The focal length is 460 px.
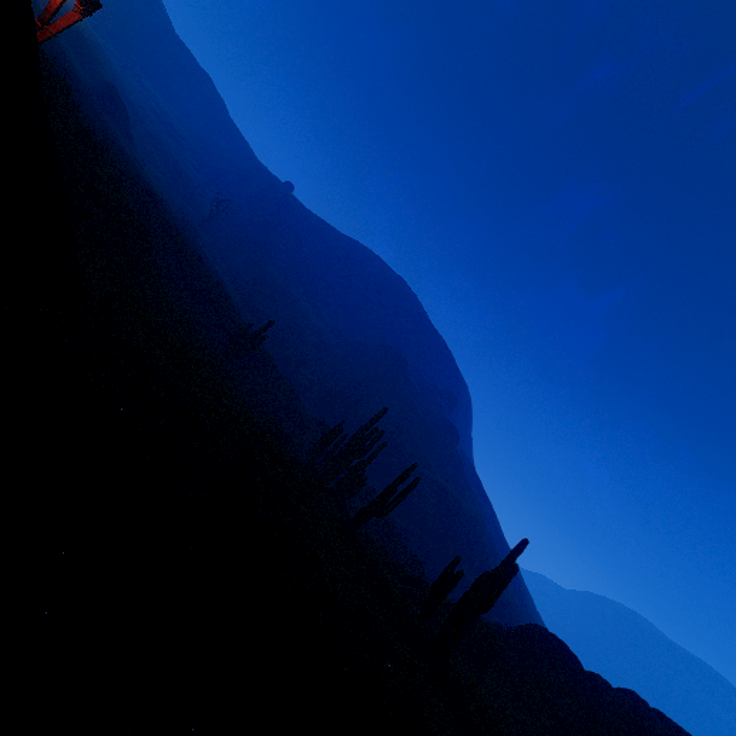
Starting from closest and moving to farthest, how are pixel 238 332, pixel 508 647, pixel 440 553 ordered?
pixel 508 647, pixel 238 332, pixel 440 553

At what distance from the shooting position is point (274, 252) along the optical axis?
77.4 m

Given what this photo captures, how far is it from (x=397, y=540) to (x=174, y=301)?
22770 millimetres

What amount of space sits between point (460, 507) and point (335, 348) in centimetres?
2913

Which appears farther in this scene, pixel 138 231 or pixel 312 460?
pixel 312 460

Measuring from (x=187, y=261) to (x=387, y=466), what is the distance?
3429cm

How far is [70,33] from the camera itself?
5106 centimetres

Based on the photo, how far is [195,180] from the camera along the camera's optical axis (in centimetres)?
7649

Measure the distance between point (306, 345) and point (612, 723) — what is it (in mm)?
51369

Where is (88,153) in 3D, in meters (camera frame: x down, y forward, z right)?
(-7.89, 16.36, -10.23)

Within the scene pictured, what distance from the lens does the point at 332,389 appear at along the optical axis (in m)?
60.3

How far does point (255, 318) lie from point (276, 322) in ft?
15.9

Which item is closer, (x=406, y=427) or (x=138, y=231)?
(x=138, y=231)

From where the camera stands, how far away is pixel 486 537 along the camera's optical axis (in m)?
61.5

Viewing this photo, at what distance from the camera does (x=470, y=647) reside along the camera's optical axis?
18.5 metres

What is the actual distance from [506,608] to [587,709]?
129 feet

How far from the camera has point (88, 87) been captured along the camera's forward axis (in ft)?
152

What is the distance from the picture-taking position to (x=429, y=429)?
6859cm

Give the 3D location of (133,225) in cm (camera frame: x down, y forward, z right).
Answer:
(-567, 1788, -934)

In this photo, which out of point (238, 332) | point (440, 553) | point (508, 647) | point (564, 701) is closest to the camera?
point (564, 701)

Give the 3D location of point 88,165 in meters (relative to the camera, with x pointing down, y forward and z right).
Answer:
(-7.21, 15.91, -9.94)

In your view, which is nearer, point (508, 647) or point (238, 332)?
point (508, 647)

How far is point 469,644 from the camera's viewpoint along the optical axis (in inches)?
731
